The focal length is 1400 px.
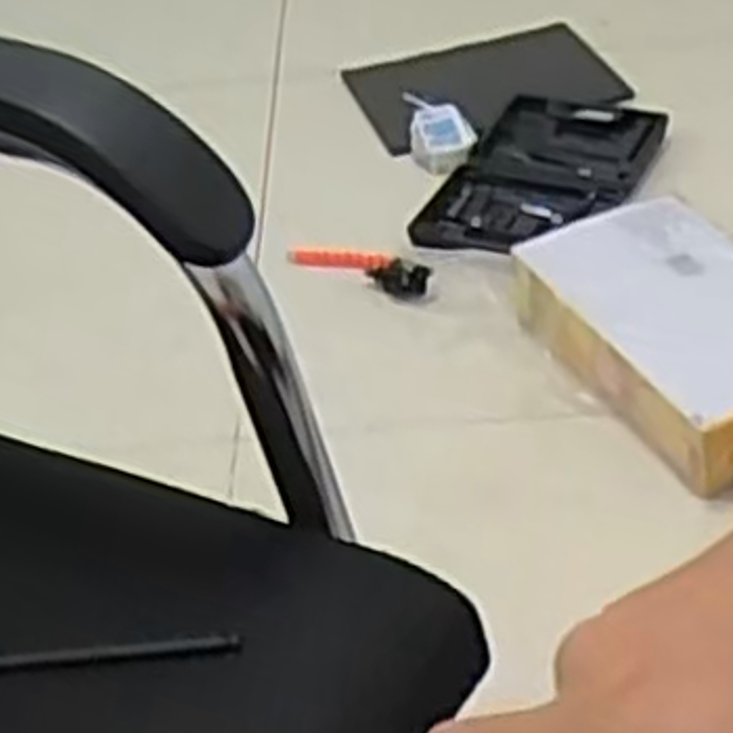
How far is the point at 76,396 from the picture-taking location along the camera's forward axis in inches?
59.17

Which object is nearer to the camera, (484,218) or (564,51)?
(484,218)

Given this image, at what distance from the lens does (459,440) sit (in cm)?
137.3

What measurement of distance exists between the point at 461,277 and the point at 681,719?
1.246 m

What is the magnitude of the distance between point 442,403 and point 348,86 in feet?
2.192

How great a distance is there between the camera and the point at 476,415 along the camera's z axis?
54.07 inches

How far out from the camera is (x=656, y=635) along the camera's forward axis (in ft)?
1.015

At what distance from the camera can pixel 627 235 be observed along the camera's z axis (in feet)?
4.626

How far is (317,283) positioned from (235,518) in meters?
0.973

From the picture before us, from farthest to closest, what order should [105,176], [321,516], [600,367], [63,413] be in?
1. [63,413]
2. [600,367]
3. [321,516]
4. [105,176]

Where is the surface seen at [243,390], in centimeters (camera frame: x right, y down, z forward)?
(-5.3, 1.0, 60.3)

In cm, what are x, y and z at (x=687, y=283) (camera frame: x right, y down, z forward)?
(31.2, -8.0, 136.8)

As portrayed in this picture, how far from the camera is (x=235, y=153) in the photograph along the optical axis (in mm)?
2652

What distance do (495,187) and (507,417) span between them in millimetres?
395

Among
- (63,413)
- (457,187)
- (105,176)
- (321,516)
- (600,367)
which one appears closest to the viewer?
(105,176)

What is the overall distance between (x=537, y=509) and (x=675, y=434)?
0.186 meters

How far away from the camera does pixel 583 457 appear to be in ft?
4.521

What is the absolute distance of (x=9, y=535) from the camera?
0.641m

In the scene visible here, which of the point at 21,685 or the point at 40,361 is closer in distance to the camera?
the point at 21,685

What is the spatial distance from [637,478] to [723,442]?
0.160m

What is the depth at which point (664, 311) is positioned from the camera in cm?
133.8

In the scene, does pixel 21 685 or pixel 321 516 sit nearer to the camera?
pixel 21 685

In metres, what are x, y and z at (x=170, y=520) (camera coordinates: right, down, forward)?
(-0.090, 0.071, 0.640)
